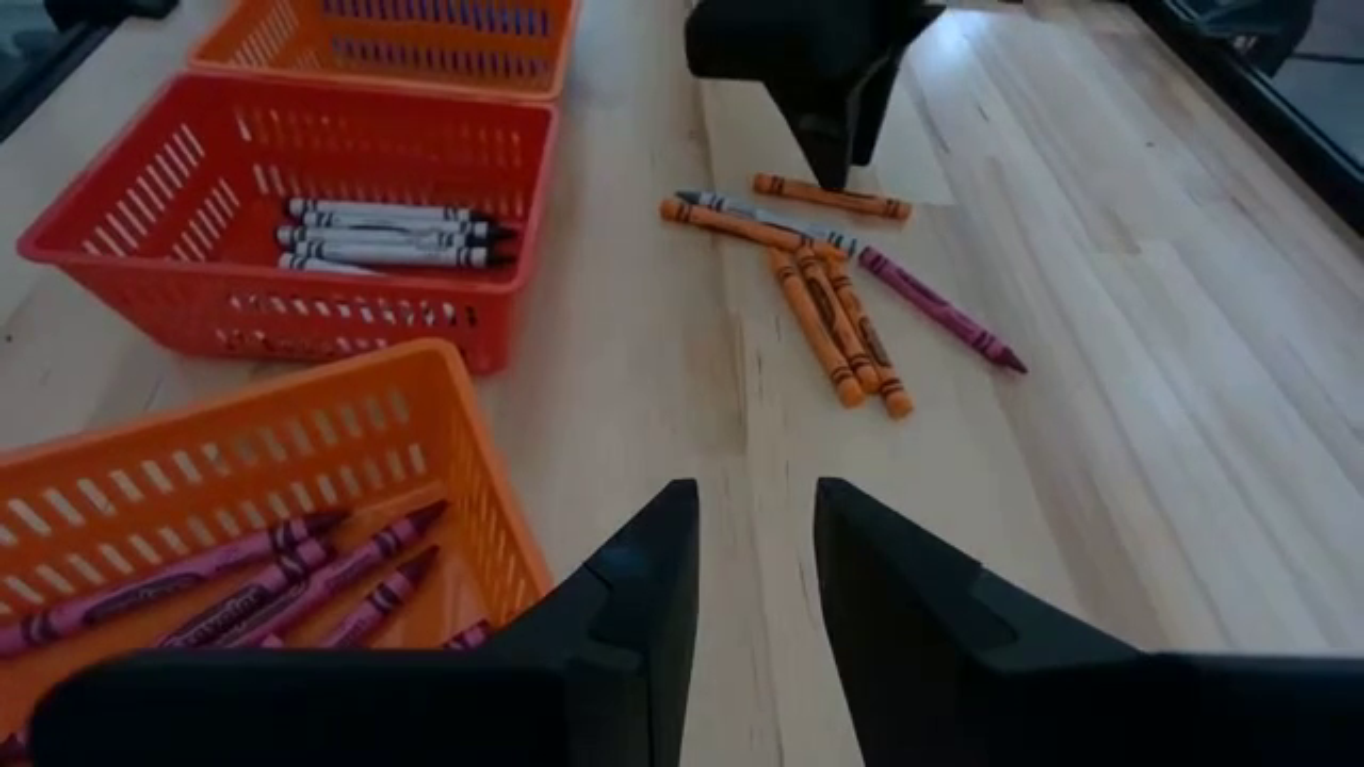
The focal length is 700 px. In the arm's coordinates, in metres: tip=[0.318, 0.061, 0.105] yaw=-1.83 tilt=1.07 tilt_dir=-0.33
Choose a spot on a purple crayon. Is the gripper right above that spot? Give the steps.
Purple crayon: at (54, 625)
Going straight down, the gripper lands at: (675, 716)
Offset right in the picture ≈ -0.171 m
Offset up in the picture ≈ 0.015 m
Picture right, in the arm's axes = (cos(yaw), sin(yaw)) = (cos(-1.83), sin(-1.83)) = (-0.256, -0.967)
Picture up, in the arm's axes = (-sin(yaw), cos(yaw)) = (0.967, -0.256)
Move = offset right · picture right + offset up · picture up = -0.171 · (-0.256, -0.967) + 0.015 · (0.967, -0.256) = (0.058, 0.162) m
Goal = tip + move = (0.318, 0.061) + (0.058, 0.162) = (0.376, 0.223) m
Length of the move = √(0.058² + 0.162²) = 0.172 m
Lined up (within 0.02 m)? 0.172 ≥ 0.02, so no
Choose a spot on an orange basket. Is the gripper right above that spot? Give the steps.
Orange basket: at (356, 435)
Going straight down, the gripper lands at: (675, 716)
Offset right in the picture ≈ -0.102 m
Offset up in the picture ≈ 0.067 m
Picture right, in the arm's axes = (cos(yaw), sin(yaw)) = (cos(-1.83), sin(-1.83)) = (-0.256, -0.967)
Picture up, in the arm's axes = (-sin(yaw), cos(yaw)) = (0.967, -0.256)
Move = offset right · picture right + offset up · picture up = -0.102 · (-0.256, -0.967) + 0.067 · (0.967, -0.256) = (0.091, 0.081) m
Goal = tip + move = (0.318, 0.061) + (0.091, 0.081) = (0.409, 0.142) m
Length of the move = √(0.091² + 0.081²) = 0.122 m
Lined up (within 0.02 m)? 0.122 ≥ 0.02, so no
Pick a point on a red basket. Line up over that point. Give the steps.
Red basket: at (158, 224)
Going straight down, the gripper lands at: (675, 716)
Offset right in the picture ≈ -0.201 m
Offset up in the picture ≈ 0.156 m
Picture right, in the arm's axes = (cos(yaw), sin(yaw)) = (cos(-1.83), sin(-1.83)) = (-0.256, -0.967)
Picture up, in the arm's axes = (-sin(yaw), cos(yaw)) = (0.967, -0.256)
Move = offset right · picture right + offset up · picture up = -0.201 · (-0.256, -0.967) + 0.156 · (0.967, -0.256) = (0.202, 0.154) m
Goal = tip + move = (0.318, 0.061) + (0.202, 0.154) = (0.520, 0.215) m
Length of the move = √(0.202² + 0.154²) = 0.254 m
Lined up before the move (within 0.02 m)? 0.254 ≥ 0.02, so no
